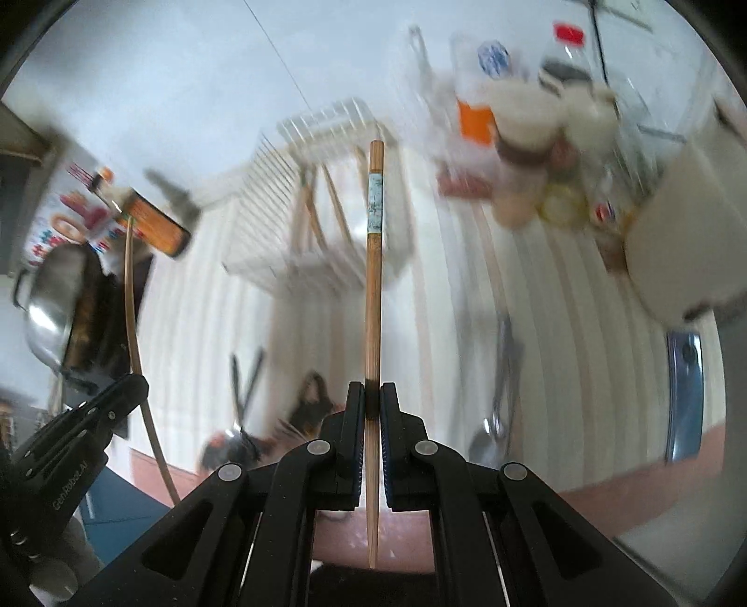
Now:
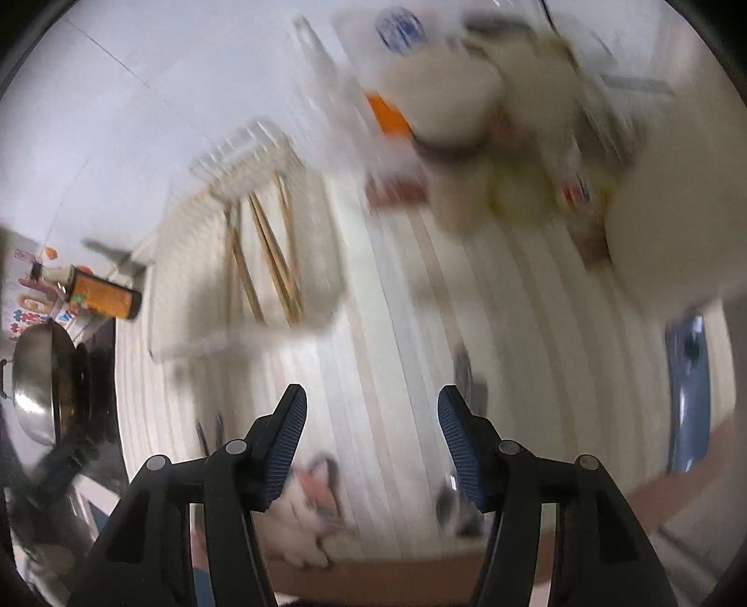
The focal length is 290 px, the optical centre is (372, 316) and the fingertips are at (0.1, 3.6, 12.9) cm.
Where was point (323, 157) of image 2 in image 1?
[422, 140]
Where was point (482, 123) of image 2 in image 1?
[549, 142]
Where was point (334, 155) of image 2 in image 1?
[428, 141]
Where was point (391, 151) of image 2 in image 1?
[467, 150]
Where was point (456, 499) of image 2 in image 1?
[493, 441]
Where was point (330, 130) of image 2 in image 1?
[430, 121]
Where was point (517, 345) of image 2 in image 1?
[550, 321]
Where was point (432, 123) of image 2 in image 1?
[516, 133]
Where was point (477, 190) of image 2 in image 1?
[534, 194]
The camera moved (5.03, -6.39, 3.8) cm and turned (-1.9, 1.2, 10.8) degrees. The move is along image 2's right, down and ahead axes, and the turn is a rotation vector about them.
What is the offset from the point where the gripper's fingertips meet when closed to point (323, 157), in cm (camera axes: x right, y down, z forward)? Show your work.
Match in image 1: (422, 140)
Lens distortion: too large to triangulate
Estimated depth ≈ 21.4 cm
Right of the camera ≈ -4.0 cm
Down from the camera ≈ -13.3 cm
Offset = (right, down, depth) - fingertips = (-4.0, -13.3, 21.4) - (0.1, 3.6, 12.9) = (-4.1, -16.9, 8.5) cm
Between the fingers? no
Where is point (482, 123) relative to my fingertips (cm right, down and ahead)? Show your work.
Match in image 1: (549, 142)
Lens distortion: too large to triangulate
Estimated depth ≈ 13.7 cm
Right of the camera ≈ 6.7 cm
Down from the camera ≈ -11.7 cm
Offset = (right, down, depth) - fingertips = (6.7, -11.7, 13.7) - (0.1, 3.6, 12.9) = (6.6, -15.3, 0.8) cm
Between the fingers? no
